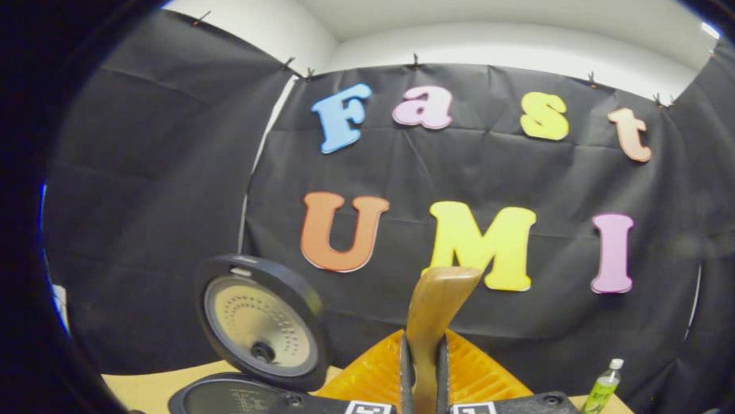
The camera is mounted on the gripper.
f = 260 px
the point at x=399, y=168 or the point at x=475, y=339 in front: the point at x=475, y=339
nearest to cam (the point at x=375, y=131|the point at x=571, y=253): the point at x=571, y=253
point-to-point distance the point at x=418, y=63–the point at x=565, y=321: 1334 millimetres
the point at x=336, y=249 depth (from camera): 832 millimetres
3D dist the point at x=475, y=339 to the point at x=336, y=249: 563 millimetres
